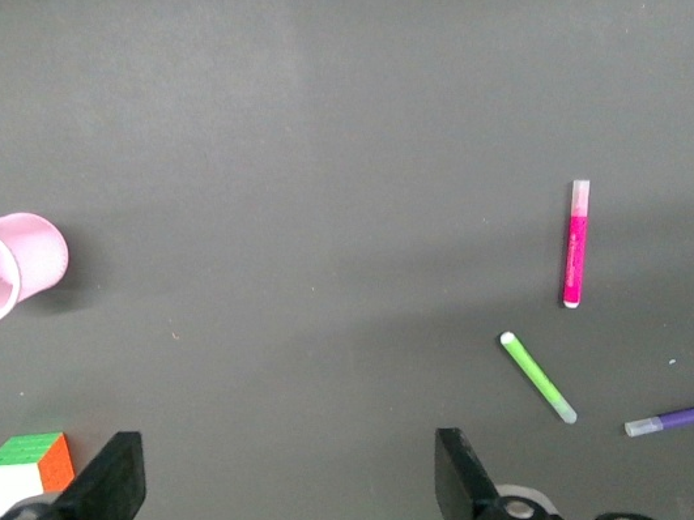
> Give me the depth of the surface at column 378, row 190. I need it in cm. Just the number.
50.9
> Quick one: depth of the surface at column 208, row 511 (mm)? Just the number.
584
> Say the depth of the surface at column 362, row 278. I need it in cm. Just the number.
52.9
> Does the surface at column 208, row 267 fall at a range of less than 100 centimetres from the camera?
Yep
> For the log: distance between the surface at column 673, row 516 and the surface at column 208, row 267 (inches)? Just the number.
24.5
